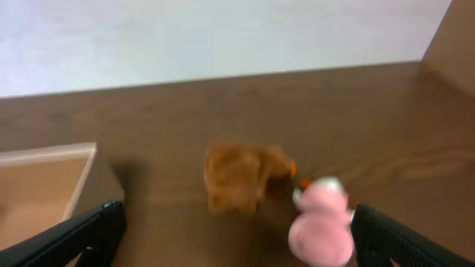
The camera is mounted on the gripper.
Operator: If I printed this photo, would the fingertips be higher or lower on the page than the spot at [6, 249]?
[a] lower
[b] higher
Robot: b
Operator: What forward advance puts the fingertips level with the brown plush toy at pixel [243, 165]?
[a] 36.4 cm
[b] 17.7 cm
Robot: b
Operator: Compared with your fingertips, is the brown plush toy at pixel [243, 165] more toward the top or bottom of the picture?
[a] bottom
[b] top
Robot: b
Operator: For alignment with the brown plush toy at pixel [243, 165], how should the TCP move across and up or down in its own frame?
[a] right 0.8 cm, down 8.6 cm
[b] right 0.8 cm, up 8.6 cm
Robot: a
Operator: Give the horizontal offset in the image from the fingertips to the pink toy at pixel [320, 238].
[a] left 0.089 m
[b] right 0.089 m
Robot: b
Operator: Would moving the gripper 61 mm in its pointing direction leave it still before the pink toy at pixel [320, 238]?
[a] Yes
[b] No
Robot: a
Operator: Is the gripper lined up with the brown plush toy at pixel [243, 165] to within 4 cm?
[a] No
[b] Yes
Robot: a
